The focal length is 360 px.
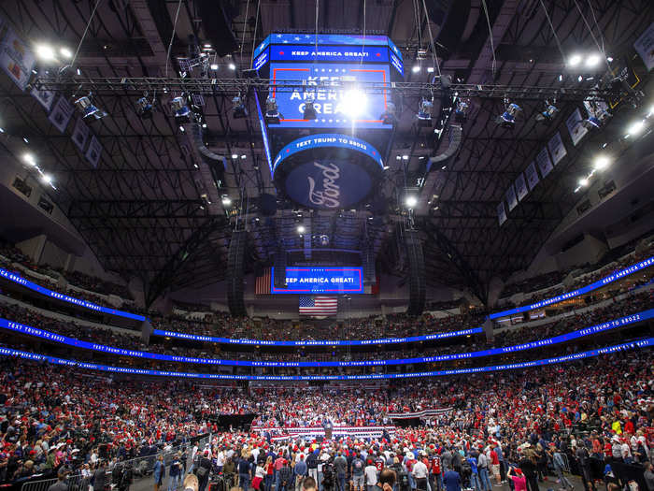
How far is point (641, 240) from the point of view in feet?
77.1

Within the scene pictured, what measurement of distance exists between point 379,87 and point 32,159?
76.1ft

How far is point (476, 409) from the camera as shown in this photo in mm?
26453

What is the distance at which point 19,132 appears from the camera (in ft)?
68.3

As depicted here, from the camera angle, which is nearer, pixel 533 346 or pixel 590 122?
pixel 590 122

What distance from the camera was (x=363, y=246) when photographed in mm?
36406

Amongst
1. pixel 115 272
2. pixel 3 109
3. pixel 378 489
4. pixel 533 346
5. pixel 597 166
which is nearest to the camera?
pixel 378 489

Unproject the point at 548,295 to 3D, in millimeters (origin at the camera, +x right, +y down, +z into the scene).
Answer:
(19357, 4320, 31453)

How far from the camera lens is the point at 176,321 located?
39438 millimetres

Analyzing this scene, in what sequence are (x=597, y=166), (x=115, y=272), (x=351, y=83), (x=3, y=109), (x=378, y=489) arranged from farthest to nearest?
(x=115, y=272) > (x=597, y=166) > (x=3, y=109) > (x=351, y=83) > (x=378, y=489)

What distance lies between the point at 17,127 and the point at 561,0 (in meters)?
27.9

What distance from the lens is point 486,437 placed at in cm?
1892

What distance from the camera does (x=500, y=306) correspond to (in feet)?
124

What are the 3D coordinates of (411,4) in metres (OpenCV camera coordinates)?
(3.32, -9.45, 14.14)

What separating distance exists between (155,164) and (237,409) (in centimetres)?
2089

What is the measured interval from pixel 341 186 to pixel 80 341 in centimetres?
2473

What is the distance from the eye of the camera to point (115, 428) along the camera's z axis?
18922 mm

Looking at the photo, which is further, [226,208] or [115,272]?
[115,272]

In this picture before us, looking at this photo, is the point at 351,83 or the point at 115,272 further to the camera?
the point at 115,272

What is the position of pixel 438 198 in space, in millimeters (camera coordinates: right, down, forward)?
(8404, -3516, 27141)

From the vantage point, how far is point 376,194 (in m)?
14.9

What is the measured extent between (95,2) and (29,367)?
68.6 feet

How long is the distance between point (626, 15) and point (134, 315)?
39.1 metres
